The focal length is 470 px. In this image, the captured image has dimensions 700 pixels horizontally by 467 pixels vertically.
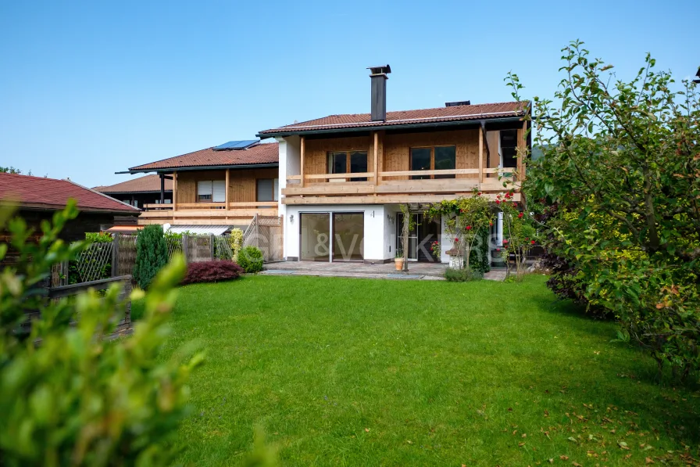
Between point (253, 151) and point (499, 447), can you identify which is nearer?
point (499, 447)

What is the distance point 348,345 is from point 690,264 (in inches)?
188

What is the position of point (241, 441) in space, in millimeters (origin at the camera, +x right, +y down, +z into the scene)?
(-981, 1871, 4191)

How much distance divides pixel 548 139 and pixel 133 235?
13149 mm

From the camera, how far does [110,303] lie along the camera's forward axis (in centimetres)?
88

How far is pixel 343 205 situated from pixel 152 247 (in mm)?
10473

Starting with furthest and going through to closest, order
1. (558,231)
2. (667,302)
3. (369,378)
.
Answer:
1. (369,378)
2. (558,231)
3. (667,302)

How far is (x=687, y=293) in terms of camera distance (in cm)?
438

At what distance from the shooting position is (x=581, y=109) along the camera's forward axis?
4.52 metres

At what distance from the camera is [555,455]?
405 centimetres

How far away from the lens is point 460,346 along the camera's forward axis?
289 inches

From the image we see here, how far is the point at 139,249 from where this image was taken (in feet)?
43.7

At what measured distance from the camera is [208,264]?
15102mm

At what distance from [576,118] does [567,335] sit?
4961 mm

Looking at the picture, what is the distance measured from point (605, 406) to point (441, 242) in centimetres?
1774

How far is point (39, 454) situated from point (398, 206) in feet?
72.3

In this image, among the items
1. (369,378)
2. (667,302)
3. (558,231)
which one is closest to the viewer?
(667,302)

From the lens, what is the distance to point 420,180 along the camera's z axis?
20.9 m

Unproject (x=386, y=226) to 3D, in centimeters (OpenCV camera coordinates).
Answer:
(171, -33, 2186)

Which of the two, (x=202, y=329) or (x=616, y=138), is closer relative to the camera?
(x=616, y=138)

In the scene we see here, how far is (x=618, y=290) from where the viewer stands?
154 inches

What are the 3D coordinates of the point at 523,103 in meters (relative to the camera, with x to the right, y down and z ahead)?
(1.78, -1.34, 4.79)

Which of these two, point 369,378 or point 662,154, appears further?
point 369,378
